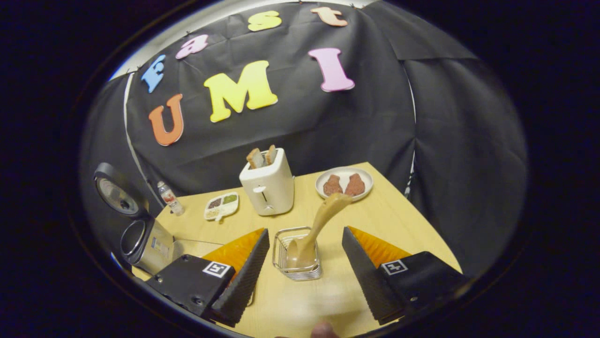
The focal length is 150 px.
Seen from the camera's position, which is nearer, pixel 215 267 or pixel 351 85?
pixel 215 267

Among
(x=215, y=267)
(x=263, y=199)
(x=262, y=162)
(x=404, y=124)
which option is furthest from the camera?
(x=404, y=124)

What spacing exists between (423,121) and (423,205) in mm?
601

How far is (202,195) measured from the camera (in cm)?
68.9

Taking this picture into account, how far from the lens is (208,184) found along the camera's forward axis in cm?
78.1

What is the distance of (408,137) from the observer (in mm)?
731

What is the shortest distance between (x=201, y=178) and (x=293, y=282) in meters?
0.817

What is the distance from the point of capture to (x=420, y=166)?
73.0cm

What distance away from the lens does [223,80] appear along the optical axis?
56.4 cm

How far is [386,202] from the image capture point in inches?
15.57

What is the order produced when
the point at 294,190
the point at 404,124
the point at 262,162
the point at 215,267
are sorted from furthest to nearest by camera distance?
the point at 404,124 → the point at 294,190 → the point at 262,162 → the point at 215,267

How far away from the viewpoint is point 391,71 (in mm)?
561

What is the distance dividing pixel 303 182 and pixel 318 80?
55.8 centimetres

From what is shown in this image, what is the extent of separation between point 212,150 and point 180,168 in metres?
0.290

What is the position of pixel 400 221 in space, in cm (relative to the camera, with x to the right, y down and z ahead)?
(25.8, 15.0, 31.4)

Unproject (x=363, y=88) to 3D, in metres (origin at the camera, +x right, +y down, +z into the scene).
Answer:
(0.317, -0.487, 0.616)

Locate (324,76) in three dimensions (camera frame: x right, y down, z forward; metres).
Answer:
(0.106, -0.524, 0.594)

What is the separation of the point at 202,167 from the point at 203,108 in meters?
0.378

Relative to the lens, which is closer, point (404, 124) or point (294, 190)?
point (294, 190)

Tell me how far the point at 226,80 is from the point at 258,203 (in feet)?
2.323

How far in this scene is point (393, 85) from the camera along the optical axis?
23.68 inches

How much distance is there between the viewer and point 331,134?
716 mm

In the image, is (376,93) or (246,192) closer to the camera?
(246,192)
